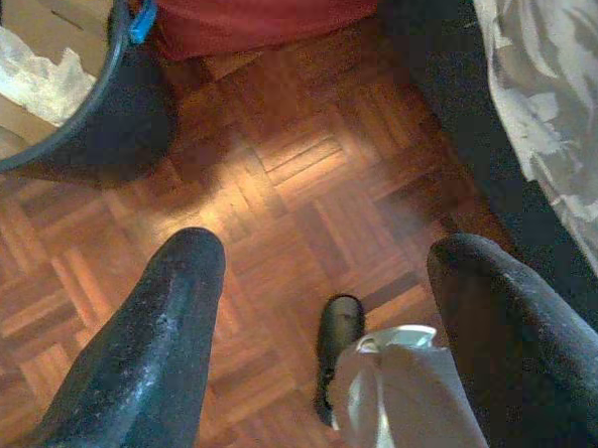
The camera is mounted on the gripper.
Tell me the distance from the camera to the spot at column 296, row 51.
[1] 135.2 centimeters
[2] 66.7 centimeters
[3] 273.9 centimeters
[2] 66.7 centimeters
How far from the camera would you say the wooden floor @ column 277, row 177 is?
[1] 25.0 centimeters
[2] 65.7 centimeters
[3] 40.5 centimeters
[2] 65.7 centimeters
please estimate depth for the spot at column 25, row 284
[1] 43.0 centimeters
[2] 65.6 centimeters
[3] 28.2 centimeters
[4] 18.5 centimeters
[2] 65.6 centimeters
How far does the camera sit from the spot at column 324, row 24?
[1] 62.7 centimeters
[2] 114.7 centimeters
[3] 209.7 centimeters
[4] 383.4 centimeters
[1] 62.7 centimeters
Estimate how far the spot at column 296, row 51 lies from the spot at column 25, row 284 in the physical scene.
[1] 58.3 centimeters
[2] 127.4 centimeters
[1] 58.3 centimeters
